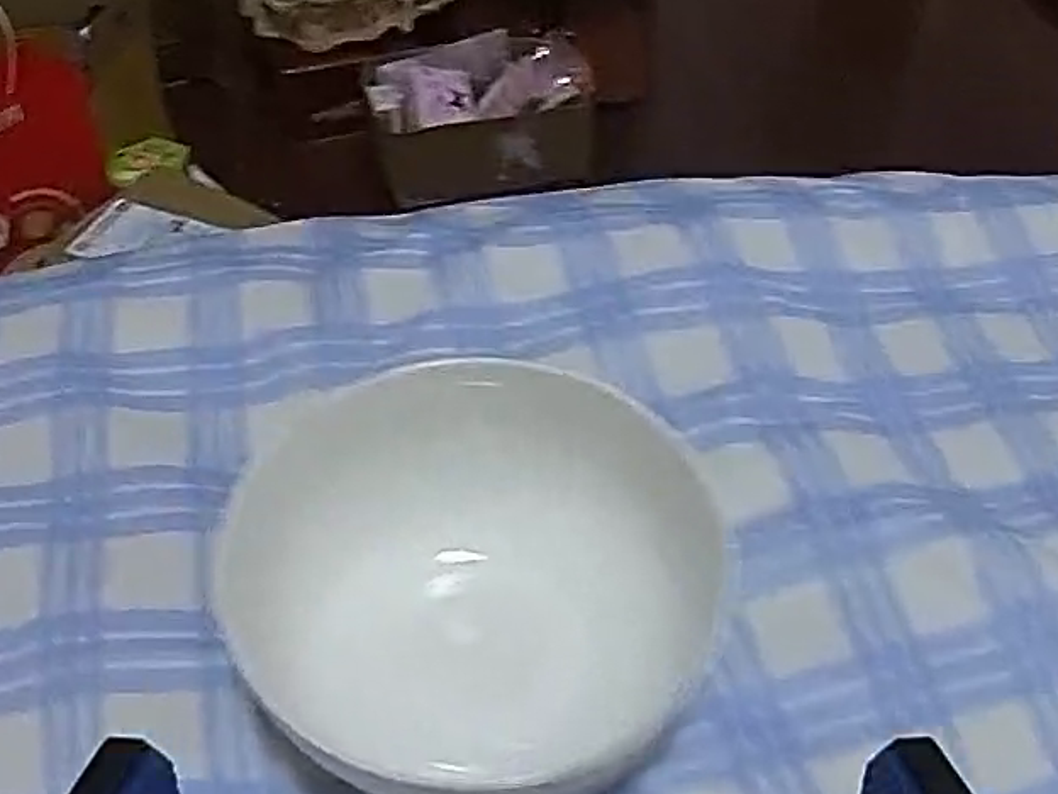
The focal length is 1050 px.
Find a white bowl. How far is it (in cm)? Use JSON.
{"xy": [473, 584], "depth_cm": 31.8}
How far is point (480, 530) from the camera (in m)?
0.318
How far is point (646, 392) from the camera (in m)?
0.372
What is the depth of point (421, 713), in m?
0.295
